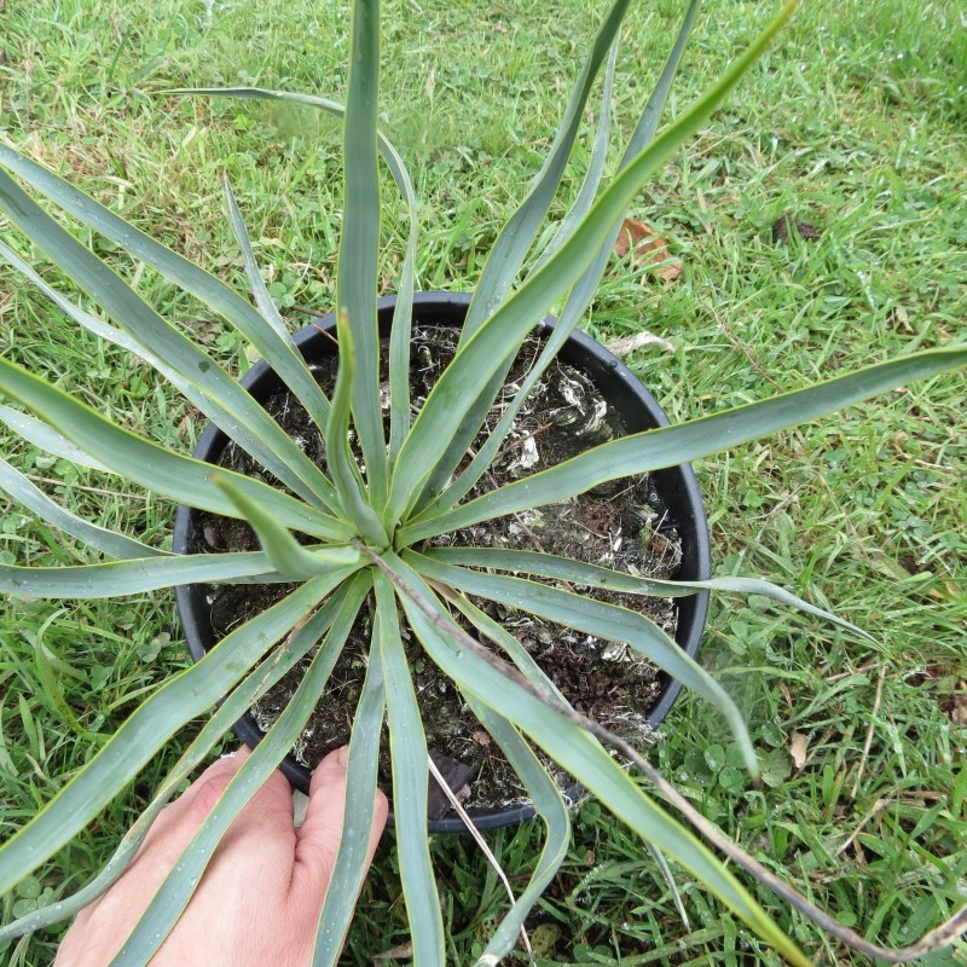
Looking at this photo, what's the depth of the black plastic pot @ [609, 387]?

About 40.3 cm.

Ignore everything else; how wide is the black plastic pot @ [609, 387]?

Close to 20.6 cm.

I need to know which of the green leaf @ [546, 352] and the brown fallen leaf @ [638, 342] is farther from the camera.

The farther one is the brown fallen leaf.

